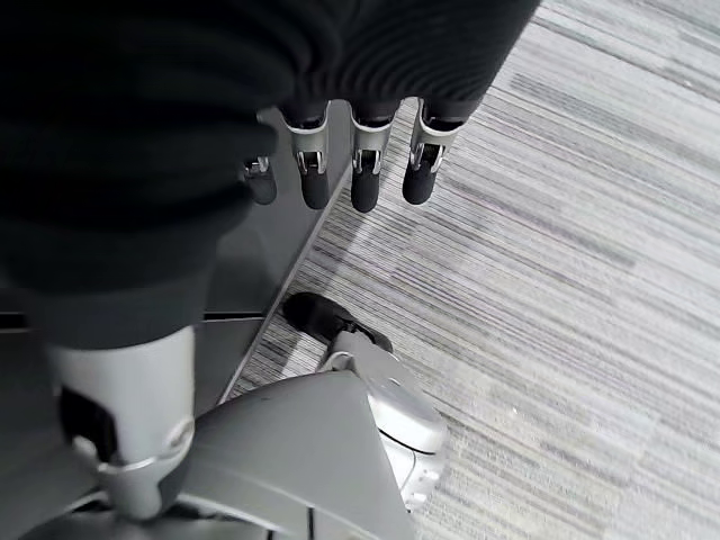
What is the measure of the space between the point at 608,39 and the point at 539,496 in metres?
0.739

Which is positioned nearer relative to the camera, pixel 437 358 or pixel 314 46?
pixel 314 46

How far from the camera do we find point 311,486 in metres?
0.117

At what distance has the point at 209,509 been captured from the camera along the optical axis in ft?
0.307

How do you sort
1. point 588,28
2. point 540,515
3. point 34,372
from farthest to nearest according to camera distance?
point 588,28
point 540,515
point 34,372

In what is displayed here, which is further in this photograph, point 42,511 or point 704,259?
point 704,259

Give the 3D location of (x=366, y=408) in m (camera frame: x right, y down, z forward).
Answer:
(0.013, 0.068, 0.196)

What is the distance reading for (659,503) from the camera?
51.0 cm

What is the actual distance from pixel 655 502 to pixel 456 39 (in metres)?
0.716

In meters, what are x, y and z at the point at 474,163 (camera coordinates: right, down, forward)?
(0.215, -0.201, 0.578)

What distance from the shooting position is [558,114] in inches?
22.73

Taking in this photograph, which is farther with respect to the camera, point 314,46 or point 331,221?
point 331,221

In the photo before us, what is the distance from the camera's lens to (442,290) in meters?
0.560

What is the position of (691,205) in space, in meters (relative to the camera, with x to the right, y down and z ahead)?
(0.547, -0.128, 0.549)

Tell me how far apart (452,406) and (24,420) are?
0.518 meters

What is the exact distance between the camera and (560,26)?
59.1 cm

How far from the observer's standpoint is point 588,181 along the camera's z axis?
56.3 centimetres

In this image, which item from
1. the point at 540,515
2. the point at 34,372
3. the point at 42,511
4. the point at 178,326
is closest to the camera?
the point at 178,326

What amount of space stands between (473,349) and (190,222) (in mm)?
553

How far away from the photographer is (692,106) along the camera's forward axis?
0.565m

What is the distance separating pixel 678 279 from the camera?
1.770ft

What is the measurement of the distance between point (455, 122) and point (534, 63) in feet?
2.025

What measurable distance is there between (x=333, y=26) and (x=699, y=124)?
0.793m
